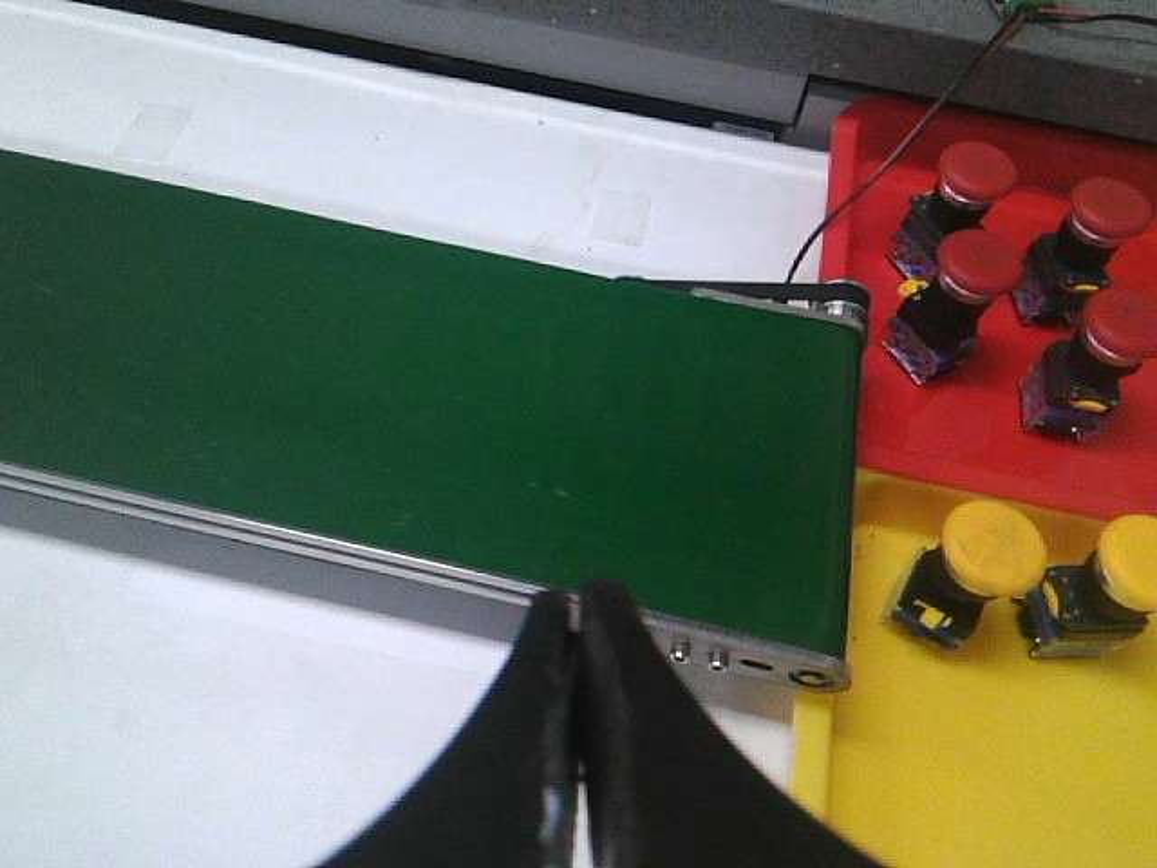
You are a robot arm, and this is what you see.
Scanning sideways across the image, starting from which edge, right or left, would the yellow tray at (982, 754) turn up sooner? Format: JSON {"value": "right"}
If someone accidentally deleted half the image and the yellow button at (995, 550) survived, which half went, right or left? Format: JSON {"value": "left"}
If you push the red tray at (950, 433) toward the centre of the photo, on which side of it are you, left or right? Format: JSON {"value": "right"}
